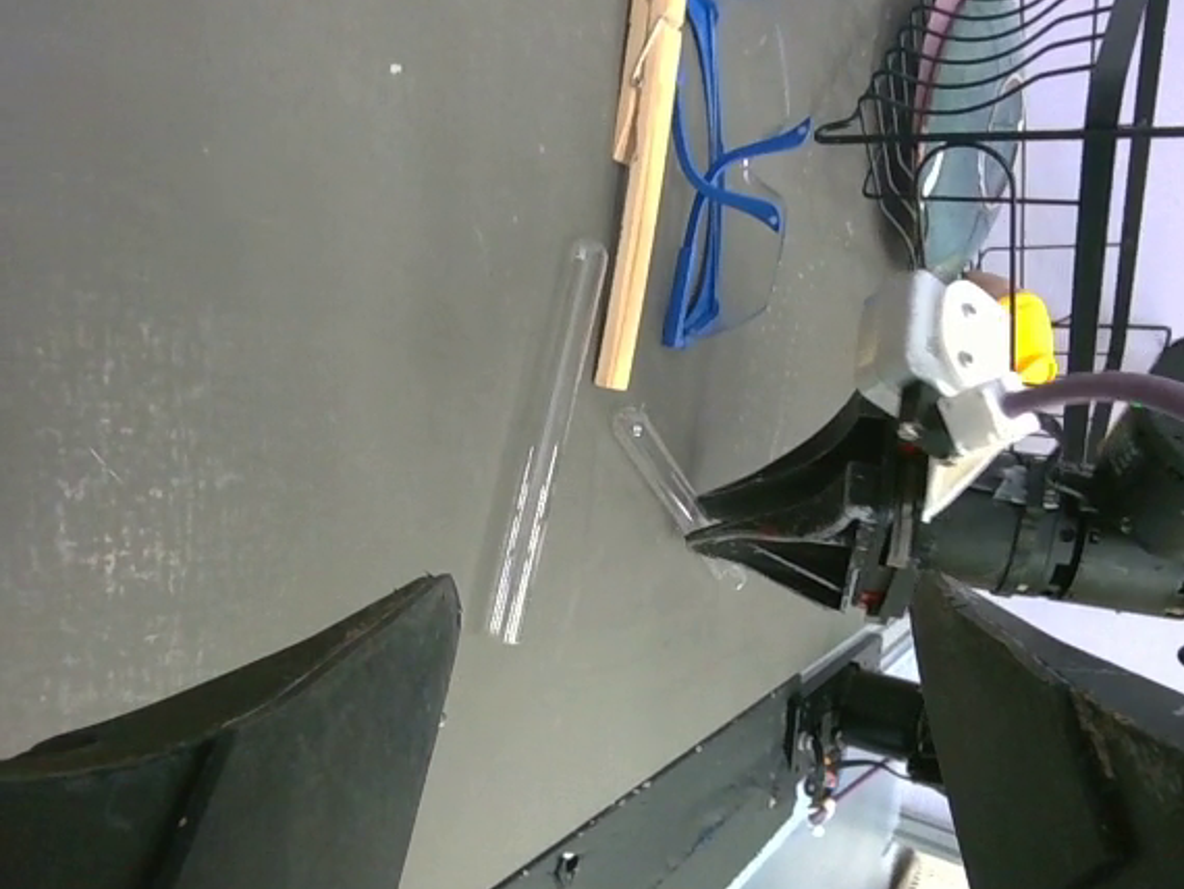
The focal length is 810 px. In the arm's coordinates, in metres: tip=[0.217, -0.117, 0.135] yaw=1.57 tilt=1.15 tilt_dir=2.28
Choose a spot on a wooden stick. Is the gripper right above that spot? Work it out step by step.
Wooden stick: pixel (638, 219)
Where the gripper would land: (272, 509)
Error right in the picture: about 0.153 m
Error up in the picture: about 0.084 m
Picture right, in the arm's axes = (cos(yaw), sin(yaw)) = (cos(1.57), sin(1.57)) = (0.001, 1.000)
Picture up, in the arm's axes = (-sin(yaw), cos(yaw)) = (-1.000, 0.001)
Move = error right * picture right + error up * picture up = 0.153 * (0.001, 1.000) + 0.084 * (-1.000, 0.001) = (-0.084, 0.153) m
New position = tip + move = (0.217, -0.117) + (-0.084, 0.153) = (0.133, 0.036) m
Distance to move = sqrt((-0.084)^2 + 0.153^2) = 0.175 m
Lined up (within 0.02 m)? 0.175 >= 0.02, so no
